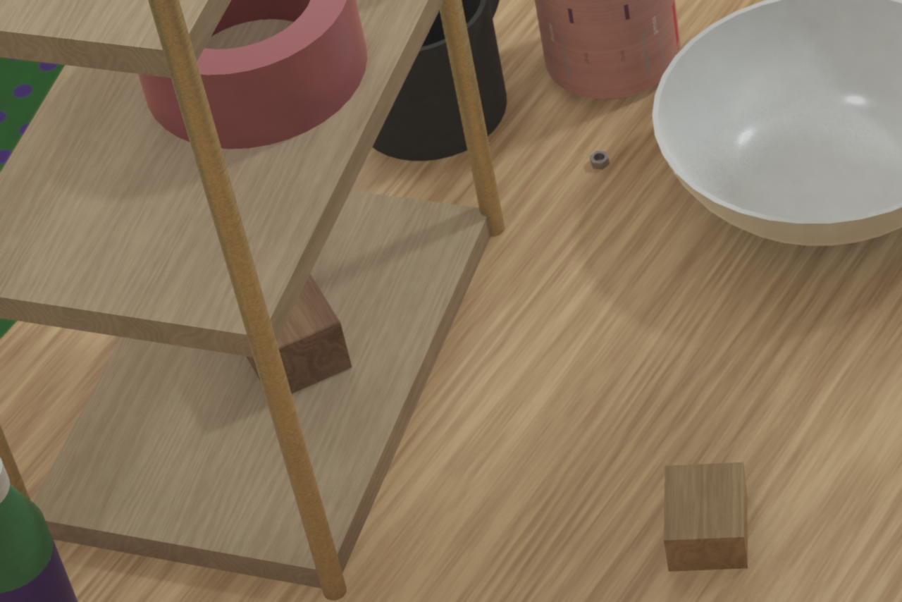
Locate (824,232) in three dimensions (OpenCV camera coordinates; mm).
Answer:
(192, -35, 1457)

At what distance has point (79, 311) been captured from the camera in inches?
51.24

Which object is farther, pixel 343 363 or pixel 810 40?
pixel 810 40

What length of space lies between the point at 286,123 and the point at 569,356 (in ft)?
0.744

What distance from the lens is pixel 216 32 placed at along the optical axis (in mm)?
1421

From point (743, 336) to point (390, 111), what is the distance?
0.812 ft

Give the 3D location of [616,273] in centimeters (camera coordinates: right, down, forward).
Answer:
(8.9, -1.5, 152.5)

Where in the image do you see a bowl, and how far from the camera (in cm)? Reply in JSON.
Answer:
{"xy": [791, 119], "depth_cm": 157.9}

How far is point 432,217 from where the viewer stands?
155.4 centimetres

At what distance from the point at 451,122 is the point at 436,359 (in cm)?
15.9

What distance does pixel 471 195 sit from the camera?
1583 millimetres

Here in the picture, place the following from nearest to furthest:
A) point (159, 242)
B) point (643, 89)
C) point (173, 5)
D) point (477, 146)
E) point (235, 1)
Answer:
1. point (173, 5)
2. point (159, 242)
3. point (235, 1)
4. point (477, 146)
5. point (643, 89)

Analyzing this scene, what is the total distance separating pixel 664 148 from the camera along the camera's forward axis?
150.3 centimetres

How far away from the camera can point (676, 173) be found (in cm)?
148.9

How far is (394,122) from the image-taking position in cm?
159.1

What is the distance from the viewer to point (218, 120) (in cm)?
134.7

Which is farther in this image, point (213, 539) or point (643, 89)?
point (643, 89)

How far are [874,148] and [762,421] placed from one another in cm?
20.1
